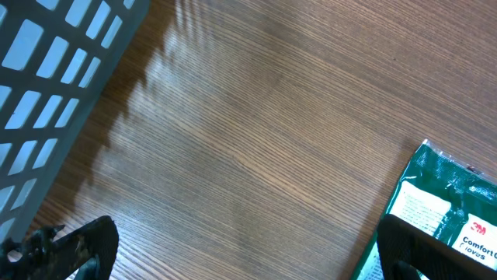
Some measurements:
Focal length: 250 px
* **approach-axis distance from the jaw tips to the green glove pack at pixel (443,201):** 12.6 centimeters
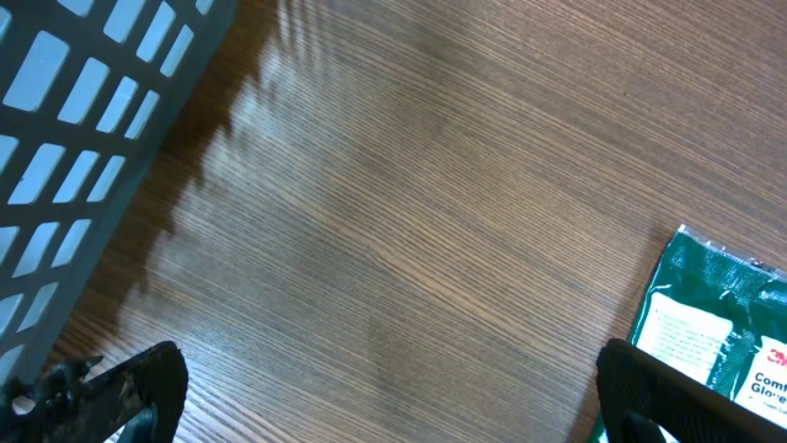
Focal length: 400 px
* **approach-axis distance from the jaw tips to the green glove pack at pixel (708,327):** 12.3 centimeters
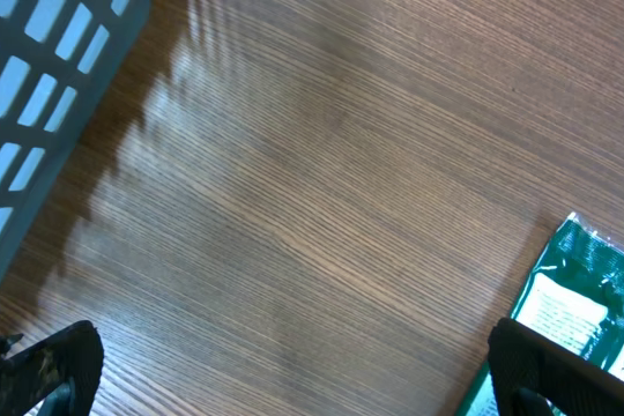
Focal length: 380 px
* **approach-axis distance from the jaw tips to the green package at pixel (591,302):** 12.8 centimeters
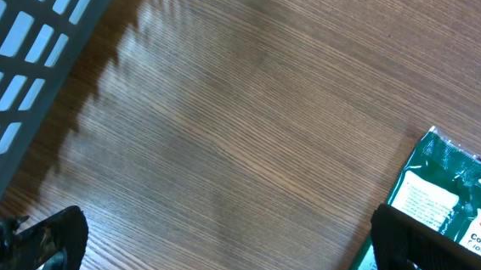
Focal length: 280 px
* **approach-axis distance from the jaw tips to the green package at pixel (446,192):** 12.8 centimeters
